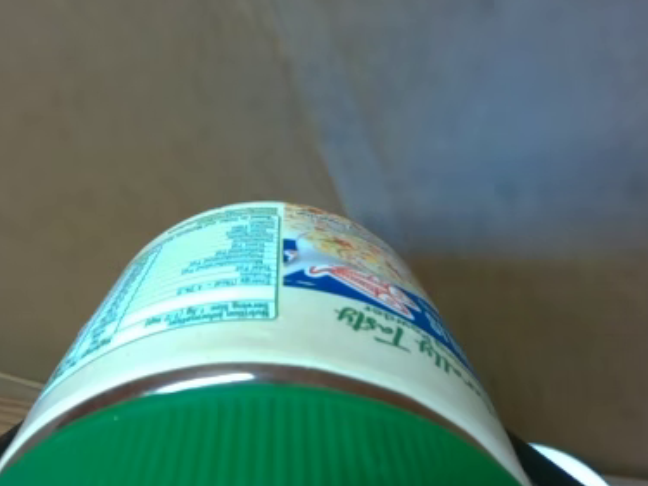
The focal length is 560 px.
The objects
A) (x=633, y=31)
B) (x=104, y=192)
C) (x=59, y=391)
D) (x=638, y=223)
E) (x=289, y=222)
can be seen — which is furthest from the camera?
(x=104, y=192)

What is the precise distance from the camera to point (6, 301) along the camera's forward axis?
0.311 metres

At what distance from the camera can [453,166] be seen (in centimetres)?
14.7

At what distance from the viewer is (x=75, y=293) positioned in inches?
10.69

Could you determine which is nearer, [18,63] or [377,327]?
[377,327]

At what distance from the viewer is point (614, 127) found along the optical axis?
0.419 ft

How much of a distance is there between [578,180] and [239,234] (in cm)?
9.2

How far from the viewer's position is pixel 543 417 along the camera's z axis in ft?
0.714

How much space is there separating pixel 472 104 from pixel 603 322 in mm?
83

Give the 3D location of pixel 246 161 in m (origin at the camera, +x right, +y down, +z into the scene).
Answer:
(-0.024, -0.024, 0.167)

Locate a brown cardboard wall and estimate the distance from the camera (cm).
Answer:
(66, 83), 16.5 cm

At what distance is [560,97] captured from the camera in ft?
0.413

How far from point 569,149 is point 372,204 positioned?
0.053 meters

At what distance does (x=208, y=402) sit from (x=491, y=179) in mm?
112

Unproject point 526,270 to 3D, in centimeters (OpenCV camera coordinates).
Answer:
(5.7, 0.8, 16.7)

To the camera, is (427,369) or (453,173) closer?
(427,369)

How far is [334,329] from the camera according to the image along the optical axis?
0.066 m

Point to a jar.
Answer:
(258,358)

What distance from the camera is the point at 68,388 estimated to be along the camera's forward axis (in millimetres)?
63
